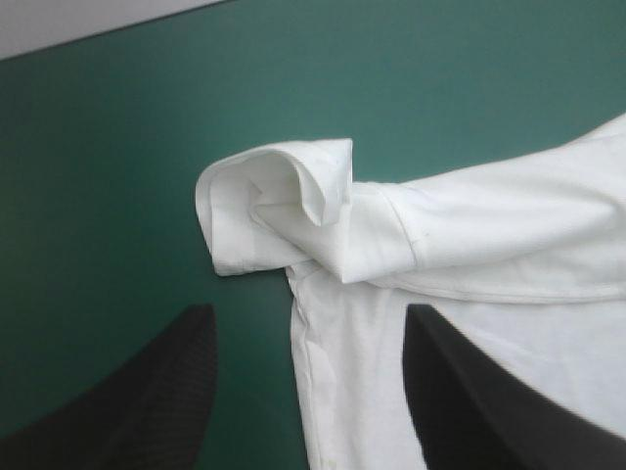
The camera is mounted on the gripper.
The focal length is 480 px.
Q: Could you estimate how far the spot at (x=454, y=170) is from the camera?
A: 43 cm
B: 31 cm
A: B
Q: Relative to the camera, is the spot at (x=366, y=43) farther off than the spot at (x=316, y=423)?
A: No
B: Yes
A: B
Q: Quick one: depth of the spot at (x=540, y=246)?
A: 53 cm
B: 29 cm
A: B
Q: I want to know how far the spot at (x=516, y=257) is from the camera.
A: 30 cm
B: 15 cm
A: A
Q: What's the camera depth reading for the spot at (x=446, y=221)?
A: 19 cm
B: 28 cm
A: B
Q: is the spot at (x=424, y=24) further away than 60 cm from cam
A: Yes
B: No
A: B
